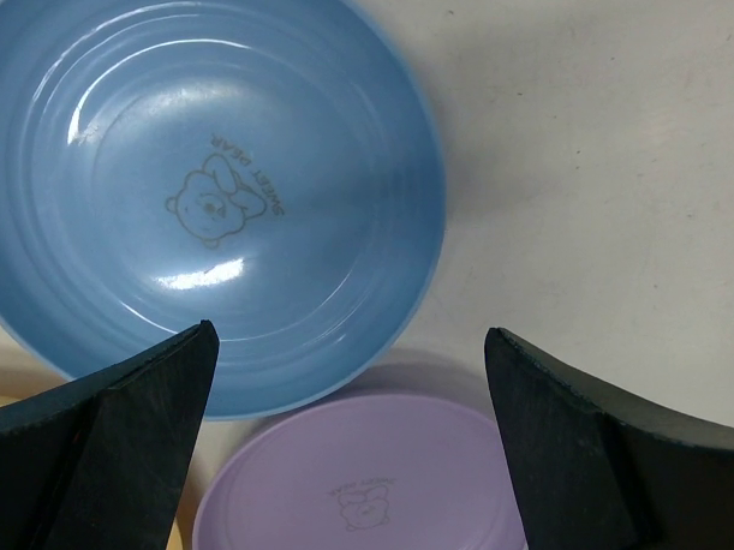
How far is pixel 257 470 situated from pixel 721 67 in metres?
0.32

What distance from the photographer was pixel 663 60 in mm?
222

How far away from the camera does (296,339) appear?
23.8cm

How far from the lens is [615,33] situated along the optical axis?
215 millimetres

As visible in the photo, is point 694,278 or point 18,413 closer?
point 18,413

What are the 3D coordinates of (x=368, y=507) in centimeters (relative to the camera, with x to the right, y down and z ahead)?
(0.1, 14.5, 29.0)

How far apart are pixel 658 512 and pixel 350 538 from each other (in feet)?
0.91

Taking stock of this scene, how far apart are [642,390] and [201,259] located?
0.893 ft

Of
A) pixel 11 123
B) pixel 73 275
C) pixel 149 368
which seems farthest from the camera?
pixel 73 275

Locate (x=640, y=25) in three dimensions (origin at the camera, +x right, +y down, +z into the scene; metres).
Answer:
(0.126, -0.115, 0.215)

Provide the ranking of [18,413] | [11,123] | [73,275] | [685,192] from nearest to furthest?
[18,413]
[11,123]
[73,275]
[685,192]

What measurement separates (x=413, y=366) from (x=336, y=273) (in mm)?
73

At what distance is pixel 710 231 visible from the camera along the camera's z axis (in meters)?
0.26

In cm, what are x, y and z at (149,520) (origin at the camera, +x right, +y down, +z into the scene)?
(-4.9, 5.6, 10.5)

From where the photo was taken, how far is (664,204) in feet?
0.81

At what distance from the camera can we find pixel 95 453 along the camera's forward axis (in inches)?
3.34

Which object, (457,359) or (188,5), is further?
(457,359)

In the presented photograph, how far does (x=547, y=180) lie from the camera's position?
9.25 inches

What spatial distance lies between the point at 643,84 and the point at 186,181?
0.22m

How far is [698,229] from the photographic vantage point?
0.841 ft

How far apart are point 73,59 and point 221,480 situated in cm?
20.5

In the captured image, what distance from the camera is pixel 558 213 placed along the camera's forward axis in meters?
0.24

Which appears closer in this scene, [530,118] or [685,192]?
[530,118]
